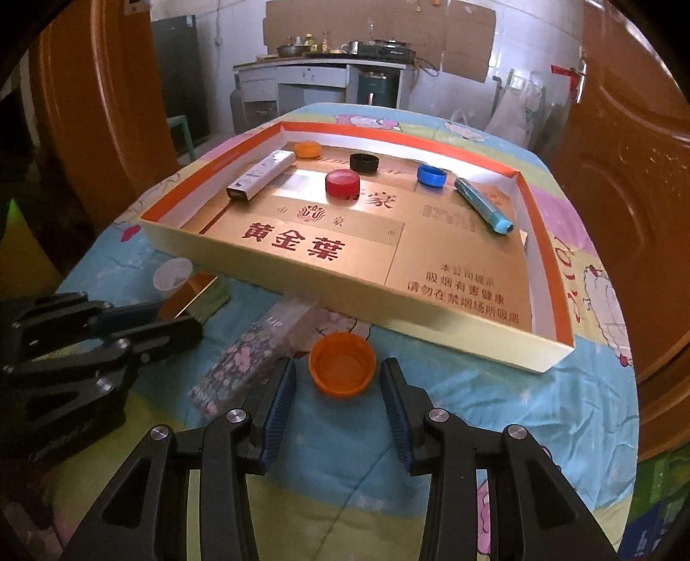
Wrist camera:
The distance from the camera to the spot at pixel (332, 190) exceeds that to the spot at pixel (142, 284) by five centimetres.
The distance from the camera to the spot at pixel (133, 255) exceeds that to the spot at pixel (271, 475) by eight centimetres.
The distance from the camera to the spot at pixel (246, 86) exceeds that to the spot at pixel (563, 241) by one hundred nineteen centimetres.
